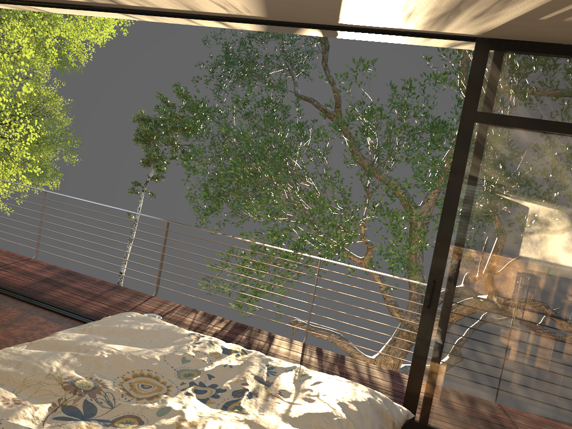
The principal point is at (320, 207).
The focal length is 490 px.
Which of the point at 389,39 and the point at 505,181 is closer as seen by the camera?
the point at 505,181

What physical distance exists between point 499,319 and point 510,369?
29cm

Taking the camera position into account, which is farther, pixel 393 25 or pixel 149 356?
pixel 393 25

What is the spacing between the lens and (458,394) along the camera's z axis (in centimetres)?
298

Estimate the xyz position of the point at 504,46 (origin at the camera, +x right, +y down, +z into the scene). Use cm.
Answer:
(107, -94, 288)

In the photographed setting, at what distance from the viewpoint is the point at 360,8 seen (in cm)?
254

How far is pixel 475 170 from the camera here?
2.94 metres

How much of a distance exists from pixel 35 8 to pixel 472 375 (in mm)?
5084

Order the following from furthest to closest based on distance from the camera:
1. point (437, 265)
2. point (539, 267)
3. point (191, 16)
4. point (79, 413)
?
1. point (191, 16)
2. point (437, 265)
3. point (539, 267)
4. point (79, 413)

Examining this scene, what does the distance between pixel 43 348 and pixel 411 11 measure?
89.5 inches

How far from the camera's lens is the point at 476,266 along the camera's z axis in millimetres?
2941

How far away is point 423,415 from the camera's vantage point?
10.0 feet

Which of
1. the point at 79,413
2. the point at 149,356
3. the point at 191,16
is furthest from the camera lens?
the point at 191,16

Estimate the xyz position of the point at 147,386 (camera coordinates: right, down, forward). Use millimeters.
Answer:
(-674, 700, 1924)

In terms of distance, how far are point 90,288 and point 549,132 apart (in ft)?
13.9

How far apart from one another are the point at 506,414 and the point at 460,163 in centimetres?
150

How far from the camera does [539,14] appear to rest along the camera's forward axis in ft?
6.97

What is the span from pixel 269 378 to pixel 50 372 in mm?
873

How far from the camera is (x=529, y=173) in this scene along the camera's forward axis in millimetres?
2844

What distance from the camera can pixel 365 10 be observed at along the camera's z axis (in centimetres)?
257

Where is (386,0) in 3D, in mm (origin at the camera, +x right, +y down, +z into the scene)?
(304, -944, 2254)

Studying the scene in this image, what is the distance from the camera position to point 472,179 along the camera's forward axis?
9.67 ft

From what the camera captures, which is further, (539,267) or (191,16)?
(191,16)
